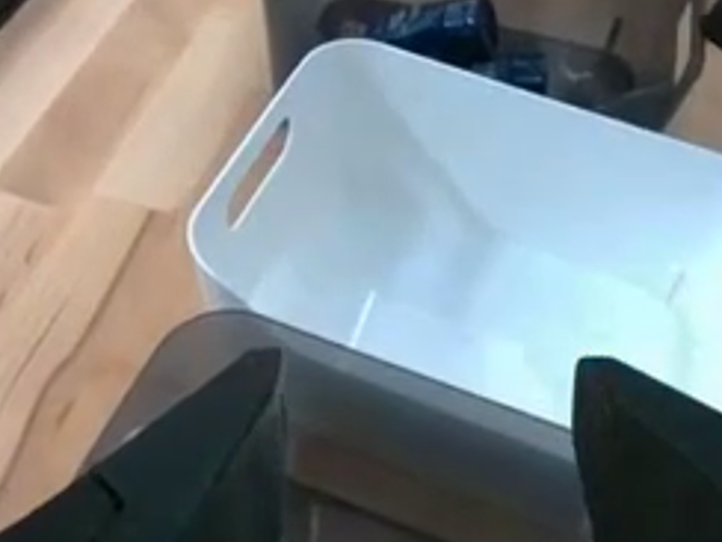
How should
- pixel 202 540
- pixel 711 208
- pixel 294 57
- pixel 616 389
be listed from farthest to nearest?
pixel 294 57, pixel 711 208, pixel 616 389, pixel 202 540

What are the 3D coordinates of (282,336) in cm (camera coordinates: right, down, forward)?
(-2.5, 2.0, 30.4)

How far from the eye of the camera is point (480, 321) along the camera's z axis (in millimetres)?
405

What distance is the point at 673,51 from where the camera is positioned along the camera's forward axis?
0.492 meters

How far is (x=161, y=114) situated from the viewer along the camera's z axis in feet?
1.546

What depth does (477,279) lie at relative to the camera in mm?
418

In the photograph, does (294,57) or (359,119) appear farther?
(294,57)

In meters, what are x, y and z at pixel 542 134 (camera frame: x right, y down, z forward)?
(0.074, -0.055, 0.388)

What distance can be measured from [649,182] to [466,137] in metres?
0.076

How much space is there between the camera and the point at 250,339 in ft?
1.014

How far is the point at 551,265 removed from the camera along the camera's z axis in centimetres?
42.7

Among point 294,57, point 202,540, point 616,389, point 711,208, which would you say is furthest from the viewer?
point 294,57

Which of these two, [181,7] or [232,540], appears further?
[181,7]

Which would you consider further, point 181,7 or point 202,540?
point 181,7

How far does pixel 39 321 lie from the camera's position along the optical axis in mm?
389

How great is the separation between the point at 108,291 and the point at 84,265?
18 millimetres

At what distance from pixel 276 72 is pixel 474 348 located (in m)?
0.167

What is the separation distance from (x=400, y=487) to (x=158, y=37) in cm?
28.4

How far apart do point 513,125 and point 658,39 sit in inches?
6.37

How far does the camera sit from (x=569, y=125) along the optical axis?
381 mm

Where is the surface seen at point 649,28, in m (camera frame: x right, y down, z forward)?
(0.155, -0.131, 0.511)

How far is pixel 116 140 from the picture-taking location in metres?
0.457
